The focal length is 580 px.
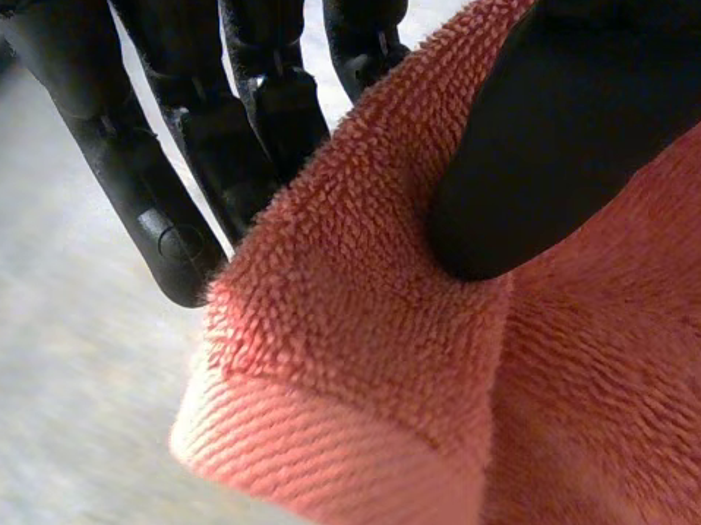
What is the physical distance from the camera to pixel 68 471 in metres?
0.647

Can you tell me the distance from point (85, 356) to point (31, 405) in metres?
0.094

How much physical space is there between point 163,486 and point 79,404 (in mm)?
181

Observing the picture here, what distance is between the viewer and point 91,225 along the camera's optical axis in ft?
2.848

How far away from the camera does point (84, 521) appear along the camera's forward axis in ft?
1.978

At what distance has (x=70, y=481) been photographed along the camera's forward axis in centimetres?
63.7

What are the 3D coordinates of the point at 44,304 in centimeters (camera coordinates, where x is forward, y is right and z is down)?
(81.5, -44.0, 6.1)

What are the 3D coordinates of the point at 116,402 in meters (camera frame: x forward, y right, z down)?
(0.672, -0.279, 0.168)

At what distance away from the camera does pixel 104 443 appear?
64.7cm

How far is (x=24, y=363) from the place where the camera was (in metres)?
0.769

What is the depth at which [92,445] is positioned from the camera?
653 millimetres

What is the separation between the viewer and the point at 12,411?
73.0cm

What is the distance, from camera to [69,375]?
2.375ft

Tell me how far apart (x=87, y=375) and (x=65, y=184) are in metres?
0.389

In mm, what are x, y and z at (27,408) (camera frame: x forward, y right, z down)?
(723, -418, 189)
